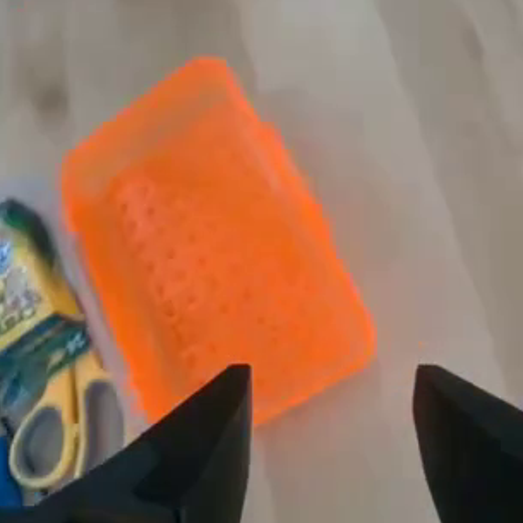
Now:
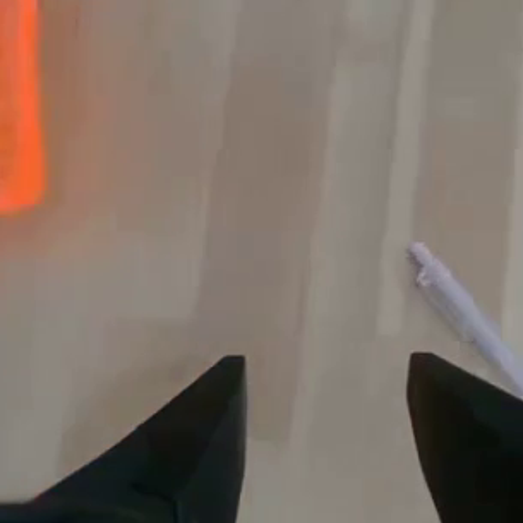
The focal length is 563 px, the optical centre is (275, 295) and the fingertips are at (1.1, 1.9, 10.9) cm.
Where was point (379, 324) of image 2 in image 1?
out of view
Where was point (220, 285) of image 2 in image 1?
[519, 364]
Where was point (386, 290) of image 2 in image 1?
out of view
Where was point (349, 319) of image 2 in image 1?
out of view
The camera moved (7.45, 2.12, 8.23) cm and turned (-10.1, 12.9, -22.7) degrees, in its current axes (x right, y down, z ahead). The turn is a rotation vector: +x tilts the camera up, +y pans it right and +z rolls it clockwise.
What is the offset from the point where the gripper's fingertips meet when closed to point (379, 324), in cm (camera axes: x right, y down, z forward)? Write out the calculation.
Match in image 1: out of view, so can't triangulate
Estimated depth ≈ 25.3 cm
Right of the camera = (x − centre x) × depth ÷ focal length = (379 − 275) × 25.3 ÷ 563 = 4.7 cm
Down from the camera = (y − centre y) × depth ÷ focal length = (324 − 295) × 25.3 ÷ 563 = 1.3 cm
Offset = (right, down, depth) − fingertips = (4.7, 1.3, 25.3) − (1.1, 1.9, 10.9) = (3.6, -0.6, 14.4) cm
Would closing now pinch that exact spot? no
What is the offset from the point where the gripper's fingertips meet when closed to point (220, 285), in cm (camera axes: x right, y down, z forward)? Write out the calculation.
Match in image 1: (519, 364)
Lens distortion: small
With the camera's turn undone = (519, 364) rotated by (10.1, -12.9, 22.7) degrees = (357, 323)
Parallax in x = 357 − 220 = 137 px
Pixels from centre = 357 − 275 = 82 px
Depth = (focal length × move right − pixels from centre × move ahead) ÷ parallax = (563 × 7.45 − 82 × 8.23) ÷ 137 = (4194.35 − 674.86) ÷ 137 = 3519.49 ÷ 137 = 25.7 cm
Right of the camera = (x − centre x) × depth ÷ focal length = (220 − 275) × 25.7 ÷ 563 = -2.5 cm
Down from the camera = (y − centre y) × depth ÷ focal length = (285 − 295) × 25.7 ÷ 563 = -0.5 cm
Offset = (right, down, depth) − fingertips = (-2.5, -0.5, 25.7) − (1.1, 1.9, 10.9) = (-3.6, -2.4, 14.8) cm
Would closing now pinch that exact spot? no
